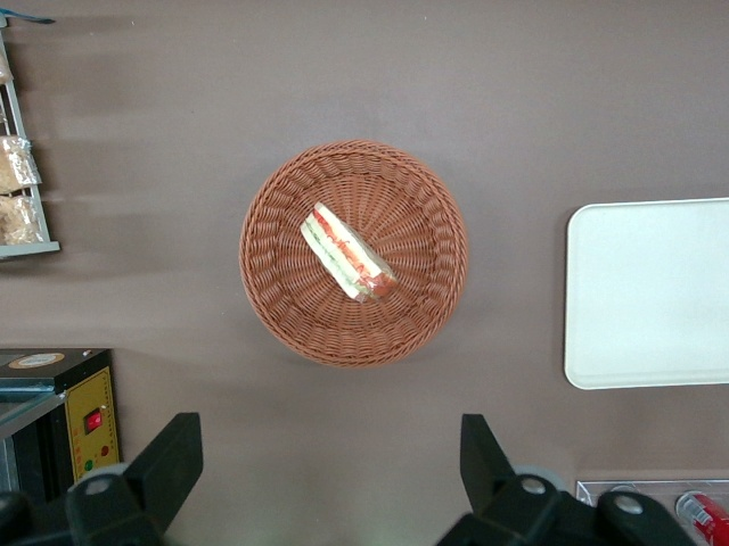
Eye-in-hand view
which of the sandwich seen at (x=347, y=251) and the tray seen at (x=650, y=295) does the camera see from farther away the tray
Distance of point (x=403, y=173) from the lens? 560 millimeters
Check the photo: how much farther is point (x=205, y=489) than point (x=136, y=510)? 586 millimeters
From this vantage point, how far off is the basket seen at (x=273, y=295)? 606 millimeters
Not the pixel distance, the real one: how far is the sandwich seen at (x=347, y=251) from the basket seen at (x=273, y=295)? 148 millimeters
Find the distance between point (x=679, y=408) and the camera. 649 millimeters
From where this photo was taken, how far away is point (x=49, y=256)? 631 millimeters
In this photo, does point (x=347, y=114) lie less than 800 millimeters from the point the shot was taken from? yes
